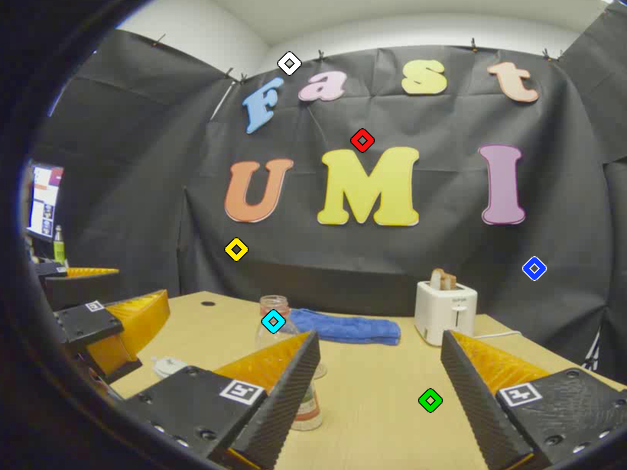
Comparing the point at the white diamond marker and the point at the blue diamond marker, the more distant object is the point at the white diamond marker.
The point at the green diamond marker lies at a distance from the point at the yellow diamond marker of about 820 mm.
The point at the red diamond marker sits 812 mm from the camera.
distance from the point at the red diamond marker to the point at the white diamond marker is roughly 919 mm
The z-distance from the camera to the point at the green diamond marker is 274 mm.
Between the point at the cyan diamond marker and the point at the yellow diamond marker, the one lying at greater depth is the point at the yellow diamond marker.
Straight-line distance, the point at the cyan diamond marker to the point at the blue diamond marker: 712 mm.
